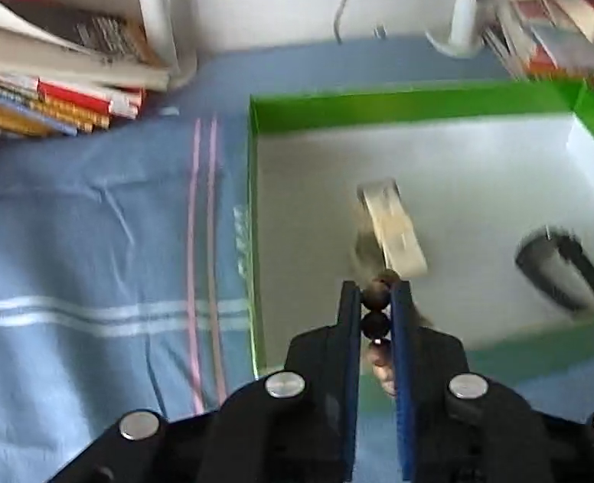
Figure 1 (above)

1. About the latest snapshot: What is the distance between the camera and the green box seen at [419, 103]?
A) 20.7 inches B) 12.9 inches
B
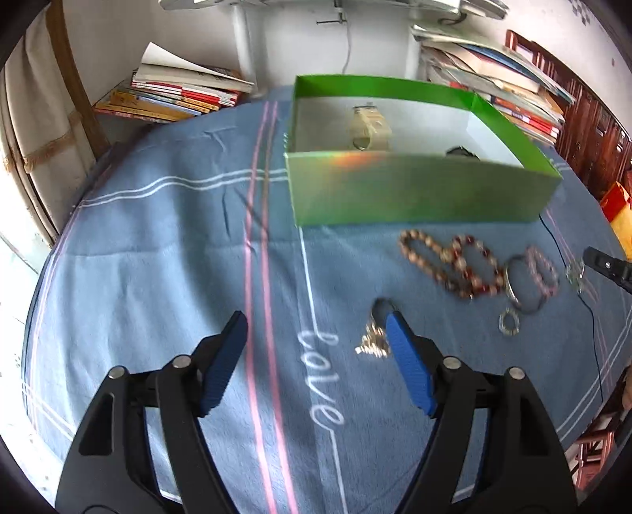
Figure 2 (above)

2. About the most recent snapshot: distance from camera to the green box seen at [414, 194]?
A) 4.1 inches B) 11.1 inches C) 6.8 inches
C
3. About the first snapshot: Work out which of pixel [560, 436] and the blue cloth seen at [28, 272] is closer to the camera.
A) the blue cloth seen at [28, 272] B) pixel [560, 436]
B
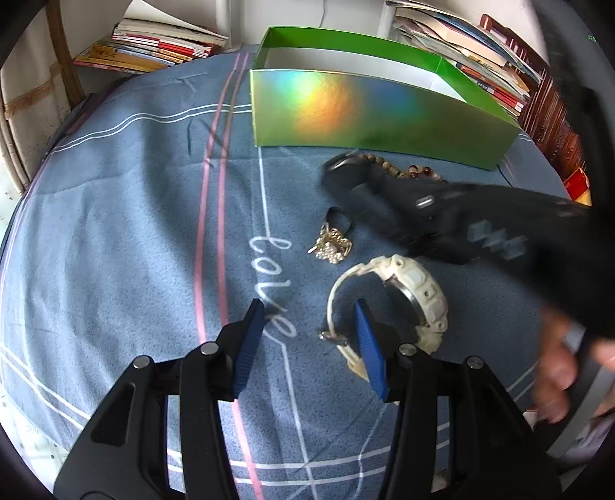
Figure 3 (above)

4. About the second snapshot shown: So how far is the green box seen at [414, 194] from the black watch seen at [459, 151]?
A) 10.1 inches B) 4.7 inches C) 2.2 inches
B
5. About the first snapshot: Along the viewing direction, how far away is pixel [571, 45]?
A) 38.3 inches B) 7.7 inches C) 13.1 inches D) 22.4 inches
C
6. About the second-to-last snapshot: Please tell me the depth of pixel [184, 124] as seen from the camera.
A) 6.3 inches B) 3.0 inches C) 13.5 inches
C
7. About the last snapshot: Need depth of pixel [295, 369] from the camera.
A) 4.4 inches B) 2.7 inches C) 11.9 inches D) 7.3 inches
A
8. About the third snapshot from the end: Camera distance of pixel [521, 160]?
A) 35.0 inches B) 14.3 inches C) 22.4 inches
B
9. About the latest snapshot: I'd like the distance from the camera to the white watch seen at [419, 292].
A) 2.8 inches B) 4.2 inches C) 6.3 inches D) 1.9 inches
B
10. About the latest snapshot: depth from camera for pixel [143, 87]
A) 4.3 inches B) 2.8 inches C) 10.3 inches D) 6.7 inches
C
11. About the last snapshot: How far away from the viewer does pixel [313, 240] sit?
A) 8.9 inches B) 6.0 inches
B
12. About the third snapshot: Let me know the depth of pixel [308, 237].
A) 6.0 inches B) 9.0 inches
A
